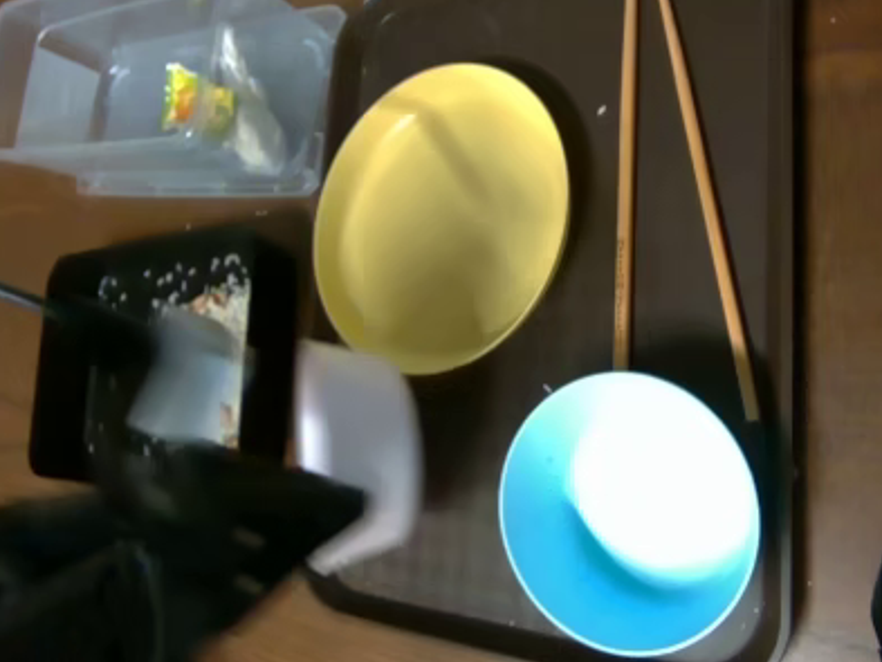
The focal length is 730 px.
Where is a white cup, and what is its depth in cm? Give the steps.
Location: (355, 414)
Opposite edges: (297, 457), (420, 457)
Apparent span = 420 − 297 = 123 px
Actual span ≈ 5.9 cm
Distance = focal length × actual span / apparent span = 730 × 5.9 / 123 = 35.0 cm
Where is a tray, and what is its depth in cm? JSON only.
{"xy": [515, 10], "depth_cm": 43.4}
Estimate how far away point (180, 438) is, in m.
0.26
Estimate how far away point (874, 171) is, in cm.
32.0
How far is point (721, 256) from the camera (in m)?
0.35
